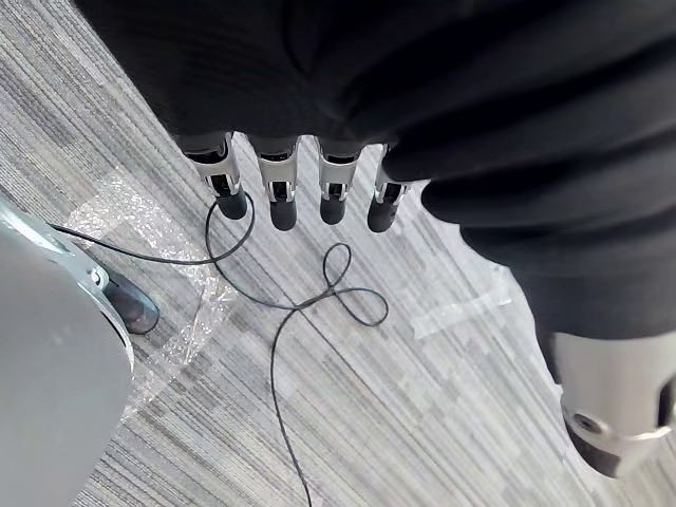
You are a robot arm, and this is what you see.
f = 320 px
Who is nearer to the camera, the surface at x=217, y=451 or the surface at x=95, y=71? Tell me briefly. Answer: The surface at x=95, y=71, I think.
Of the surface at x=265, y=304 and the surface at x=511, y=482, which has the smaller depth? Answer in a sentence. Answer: The surface at x=265, y=304 sits closer.
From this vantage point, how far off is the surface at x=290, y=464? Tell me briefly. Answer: 64.9 cm, roughly.
